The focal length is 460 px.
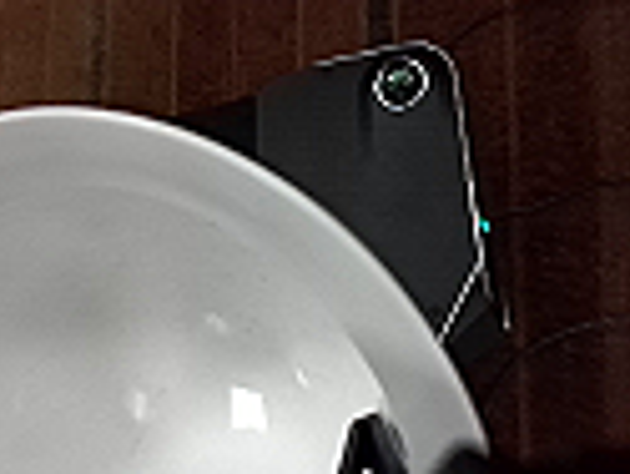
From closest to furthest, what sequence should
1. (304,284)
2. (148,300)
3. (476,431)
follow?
(476,431), (304,284), (148,300)

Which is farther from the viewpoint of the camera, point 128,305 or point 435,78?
point 435,78

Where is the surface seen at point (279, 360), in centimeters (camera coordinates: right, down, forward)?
(-1.1, 4.0, 14.9)

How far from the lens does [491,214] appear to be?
2.225ft

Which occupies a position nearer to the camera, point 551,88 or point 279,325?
point 279,325

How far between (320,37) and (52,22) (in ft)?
2.134

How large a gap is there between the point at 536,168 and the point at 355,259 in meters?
0.638

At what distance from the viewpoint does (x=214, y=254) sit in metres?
0.145

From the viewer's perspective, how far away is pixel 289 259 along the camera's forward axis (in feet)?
0.429

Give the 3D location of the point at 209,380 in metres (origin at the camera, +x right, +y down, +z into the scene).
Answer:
(-0.035, 0.049, 0.155)

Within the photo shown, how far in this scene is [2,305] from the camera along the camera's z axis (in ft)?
0.503

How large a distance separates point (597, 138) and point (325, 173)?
415 mm

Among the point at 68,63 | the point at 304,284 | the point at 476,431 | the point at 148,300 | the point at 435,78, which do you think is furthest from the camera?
the point at 68,63

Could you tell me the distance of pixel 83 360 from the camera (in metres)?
0.158

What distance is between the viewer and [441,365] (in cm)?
10.7

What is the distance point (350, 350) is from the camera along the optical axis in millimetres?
136

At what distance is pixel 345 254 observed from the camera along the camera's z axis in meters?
0.112

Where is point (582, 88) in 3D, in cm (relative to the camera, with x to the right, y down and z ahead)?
(38.7, -21.6, 64.2)

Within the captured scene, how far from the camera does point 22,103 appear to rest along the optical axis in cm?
106.3

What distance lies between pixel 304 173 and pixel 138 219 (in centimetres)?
38.9

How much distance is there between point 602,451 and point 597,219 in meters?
0.319

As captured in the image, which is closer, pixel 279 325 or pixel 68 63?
pixel 279 325

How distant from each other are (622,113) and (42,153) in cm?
72.5
